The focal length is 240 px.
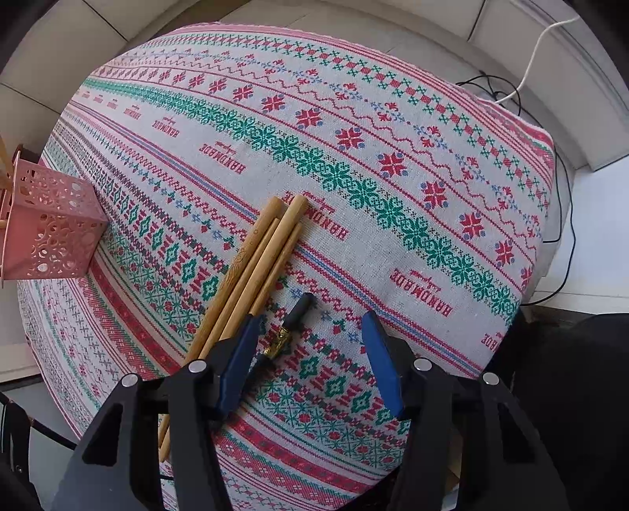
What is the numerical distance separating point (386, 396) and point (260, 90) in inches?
7.49

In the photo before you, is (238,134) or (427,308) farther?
(238,134)

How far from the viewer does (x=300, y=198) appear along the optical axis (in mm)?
127

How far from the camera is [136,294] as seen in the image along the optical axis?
0.493 ft

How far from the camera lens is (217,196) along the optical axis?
0.456ft

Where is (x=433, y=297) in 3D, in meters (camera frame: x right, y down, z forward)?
(0.066, 0.020, 0.117)

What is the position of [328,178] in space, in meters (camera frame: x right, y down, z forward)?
(0.010, -0.045, 0.128)

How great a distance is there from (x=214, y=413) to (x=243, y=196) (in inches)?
4.50

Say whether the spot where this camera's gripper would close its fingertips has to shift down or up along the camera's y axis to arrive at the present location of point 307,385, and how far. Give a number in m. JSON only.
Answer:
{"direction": "down", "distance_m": 0.036}

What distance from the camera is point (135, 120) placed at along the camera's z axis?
0.526 ft

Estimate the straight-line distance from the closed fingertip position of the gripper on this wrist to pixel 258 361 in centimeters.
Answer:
4.0

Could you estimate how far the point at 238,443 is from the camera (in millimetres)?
134

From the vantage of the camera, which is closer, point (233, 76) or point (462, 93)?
point (462, 93)

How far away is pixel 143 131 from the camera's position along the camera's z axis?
0.513ft

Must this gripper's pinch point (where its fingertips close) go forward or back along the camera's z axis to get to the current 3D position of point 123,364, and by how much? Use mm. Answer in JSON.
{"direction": "forward", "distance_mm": 25}

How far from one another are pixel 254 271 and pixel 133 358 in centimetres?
14.3

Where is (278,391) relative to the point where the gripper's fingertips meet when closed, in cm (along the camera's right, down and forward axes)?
(-2.0, 4.2, 0.0)

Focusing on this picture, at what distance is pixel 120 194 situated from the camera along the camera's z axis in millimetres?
157

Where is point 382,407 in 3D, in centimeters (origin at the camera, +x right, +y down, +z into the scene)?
(4.2, 8.6, 11.9)

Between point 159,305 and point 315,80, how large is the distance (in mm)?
189

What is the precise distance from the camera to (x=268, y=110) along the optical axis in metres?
0.14

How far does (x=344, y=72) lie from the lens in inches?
5.00

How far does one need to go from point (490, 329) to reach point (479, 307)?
1.7cm

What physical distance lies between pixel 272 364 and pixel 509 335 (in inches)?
5.86
